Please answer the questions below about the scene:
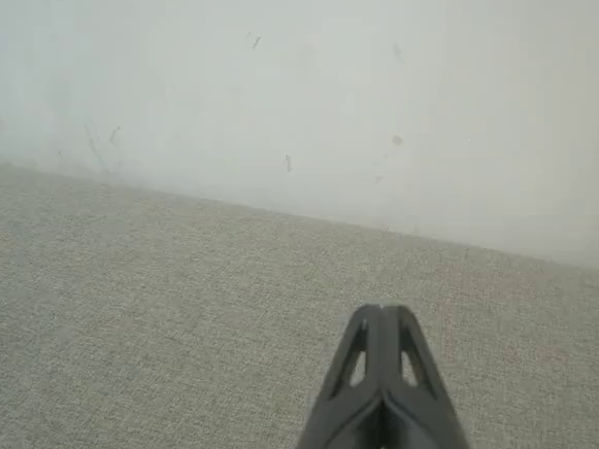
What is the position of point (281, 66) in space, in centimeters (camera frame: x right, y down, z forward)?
(-1.7, -16.2, 54.5)

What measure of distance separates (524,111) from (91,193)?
42.1 centimetres

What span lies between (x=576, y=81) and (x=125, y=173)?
1.781 ft

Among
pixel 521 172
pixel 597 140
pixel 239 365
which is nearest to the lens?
pixel 239 365

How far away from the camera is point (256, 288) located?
363mm

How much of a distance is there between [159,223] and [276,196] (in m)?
0.199

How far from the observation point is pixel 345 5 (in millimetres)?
490

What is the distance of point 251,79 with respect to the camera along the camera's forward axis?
0.566 metres

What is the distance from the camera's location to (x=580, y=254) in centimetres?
51.7

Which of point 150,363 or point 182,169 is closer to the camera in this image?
point 150,363

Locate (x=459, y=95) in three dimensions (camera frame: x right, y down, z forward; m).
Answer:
(0.154, -0.126, 0.487)

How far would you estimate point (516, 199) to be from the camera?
1.692ft

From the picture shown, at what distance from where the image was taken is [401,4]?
46.9cm

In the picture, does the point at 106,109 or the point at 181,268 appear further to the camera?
the point at 106,109

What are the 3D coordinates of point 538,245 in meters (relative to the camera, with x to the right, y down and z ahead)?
(0.262, 0.023, 0.532)

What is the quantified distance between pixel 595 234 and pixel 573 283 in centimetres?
15.4

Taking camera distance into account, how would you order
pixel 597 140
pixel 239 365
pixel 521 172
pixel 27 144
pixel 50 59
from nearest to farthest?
pixel 239 365
pixel 597 140
pixel 521 172
pixel 50 59
pixel 27 144

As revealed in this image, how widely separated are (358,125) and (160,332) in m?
0.315

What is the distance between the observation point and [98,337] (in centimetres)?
32.2

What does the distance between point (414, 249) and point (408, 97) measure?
172 millimetres

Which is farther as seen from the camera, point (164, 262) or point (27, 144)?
point (27, 144)

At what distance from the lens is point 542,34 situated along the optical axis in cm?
43.3

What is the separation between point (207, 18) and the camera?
0.550m
